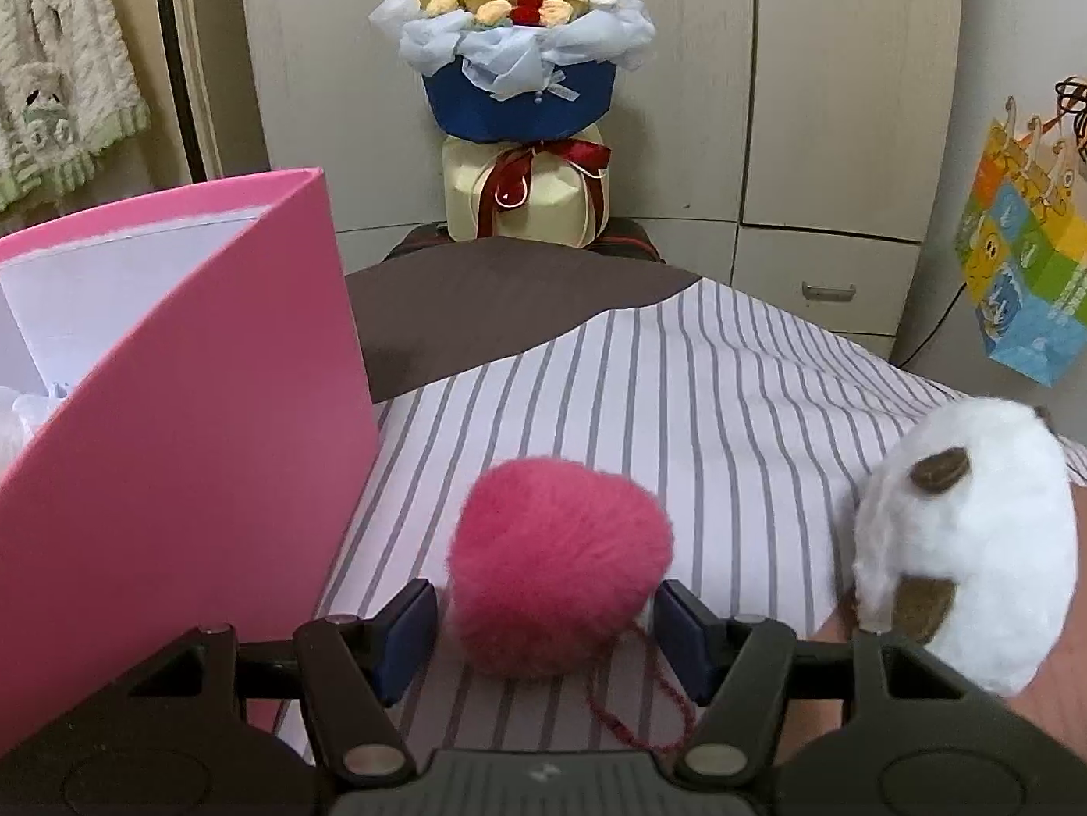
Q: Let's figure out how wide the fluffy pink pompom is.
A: 59 mm
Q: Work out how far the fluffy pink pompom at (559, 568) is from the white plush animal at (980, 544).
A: 102 mm
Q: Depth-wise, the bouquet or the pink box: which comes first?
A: the pink box
